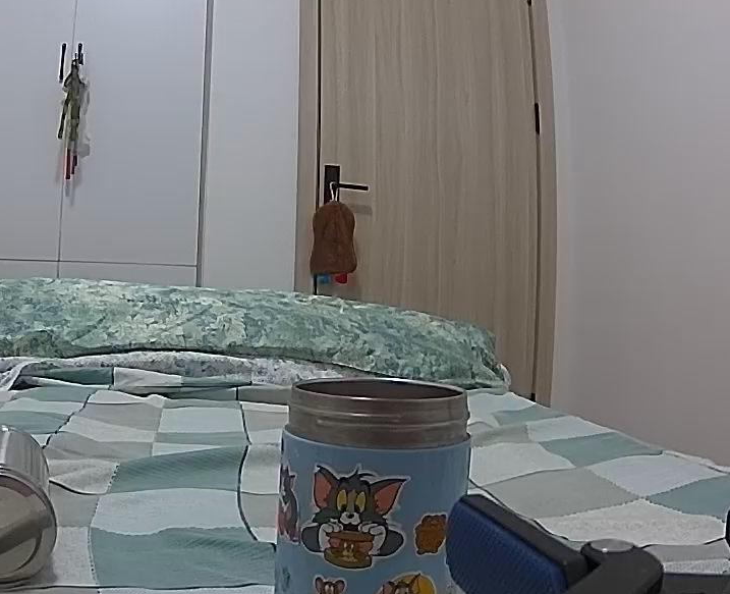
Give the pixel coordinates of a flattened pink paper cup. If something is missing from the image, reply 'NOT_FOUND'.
NOT_FOUND
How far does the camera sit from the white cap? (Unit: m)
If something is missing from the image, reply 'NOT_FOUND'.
NOT_FOUND
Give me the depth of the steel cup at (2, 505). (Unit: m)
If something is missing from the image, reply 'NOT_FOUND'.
0.328
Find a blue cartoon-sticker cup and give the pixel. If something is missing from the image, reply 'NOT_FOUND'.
(370, 518)
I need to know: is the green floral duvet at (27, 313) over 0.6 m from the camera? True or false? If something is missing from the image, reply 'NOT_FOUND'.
true
